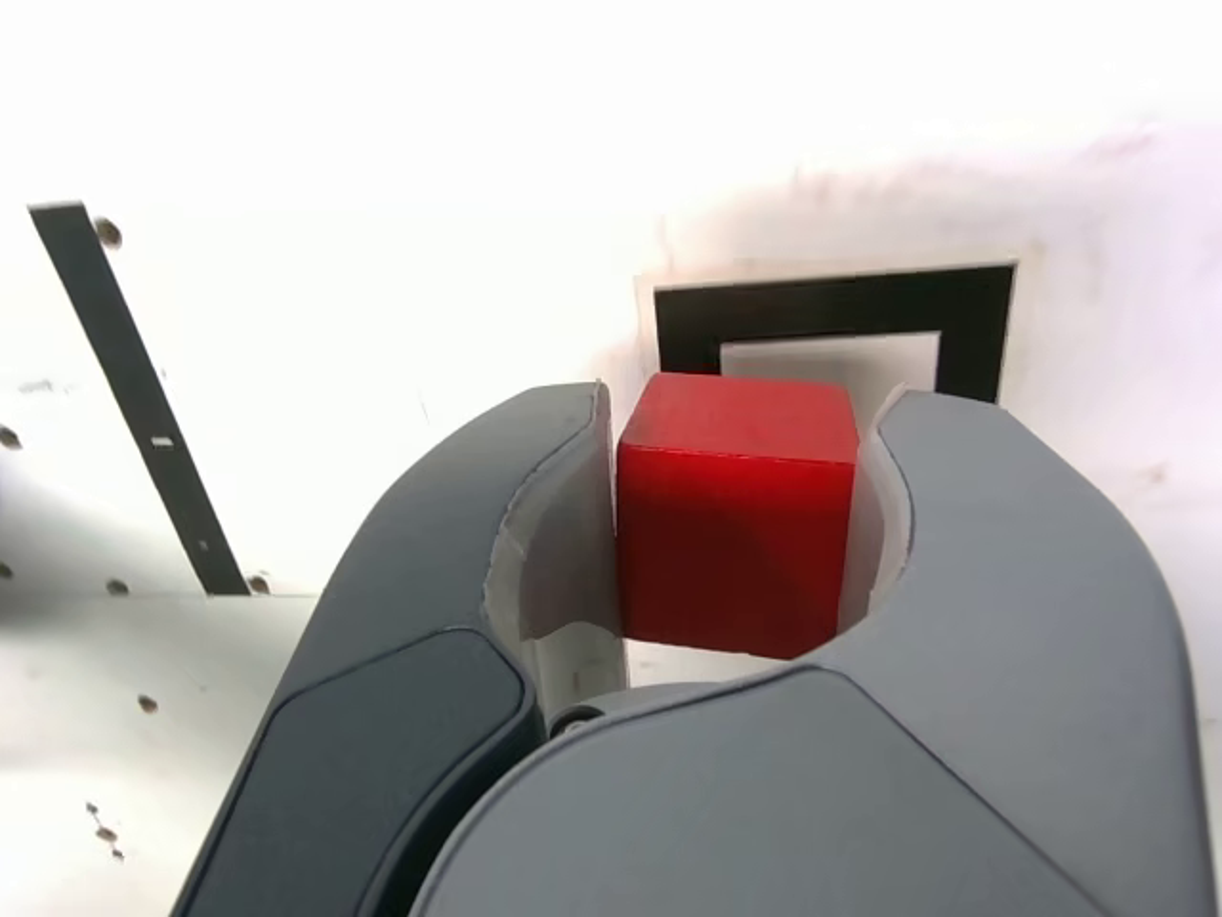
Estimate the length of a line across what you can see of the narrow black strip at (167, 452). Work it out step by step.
True size ≈ 14.8 cm
Opposite edges: (54, 205), (233, 593)
Apparent size = √((233 − 54)² + (593 − 205)²) = 427 px
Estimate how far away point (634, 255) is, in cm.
21.1
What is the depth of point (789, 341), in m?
0.22
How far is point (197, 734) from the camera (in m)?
0.34
